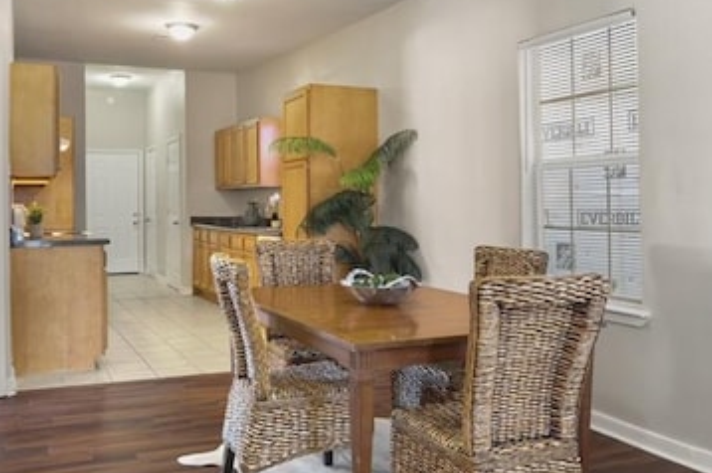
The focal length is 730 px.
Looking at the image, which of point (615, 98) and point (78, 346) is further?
point (78, 346)

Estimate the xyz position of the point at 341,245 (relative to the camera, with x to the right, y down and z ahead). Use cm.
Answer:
(-12, 6, 552)

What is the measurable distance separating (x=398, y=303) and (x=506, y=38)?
219 centimetres

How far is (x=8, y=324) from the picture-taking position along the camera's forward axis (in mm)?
4317

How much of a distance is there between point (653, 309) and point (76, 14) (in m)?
4.73

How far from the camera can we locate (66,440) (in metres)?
3.52

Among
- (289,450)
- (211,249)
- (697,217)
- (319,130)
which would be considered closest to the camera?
(289,450)

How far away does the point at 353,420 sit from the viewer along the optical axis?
2271mm

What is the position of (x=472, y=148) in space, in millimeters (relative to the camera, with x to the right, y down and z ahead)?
(748, -576, 4697)

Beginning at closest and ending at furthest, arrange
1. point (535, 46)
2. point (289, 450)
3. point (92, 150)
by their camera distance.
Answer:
1. point (289, 450)
2. point (535, 46)
3. point (92, 150)

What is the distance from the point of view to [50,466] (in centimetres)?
319

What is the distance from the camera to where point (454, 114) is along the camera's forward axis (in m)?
4.86

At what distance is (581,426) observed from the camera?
258 cm

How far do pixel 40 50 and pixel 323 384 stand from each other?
5.78 metres

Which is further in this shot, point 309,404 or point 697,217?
point 697,217

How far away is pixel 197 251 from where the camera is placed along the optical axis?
852cm

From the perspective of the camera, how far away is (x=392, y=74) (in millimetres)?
5577

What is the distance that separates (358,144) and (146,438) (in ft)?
9.71

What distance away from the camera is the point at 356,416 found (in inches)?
88.8

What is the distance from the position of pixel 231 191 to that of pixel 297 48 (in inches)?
92.2

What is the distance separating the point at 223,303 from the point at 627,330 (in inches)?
81.5

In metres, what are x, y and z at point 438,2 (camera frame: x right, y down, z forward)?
(0.57, -1.62, 4.98)

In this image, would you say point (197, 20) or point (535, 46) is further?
point (197, 20)
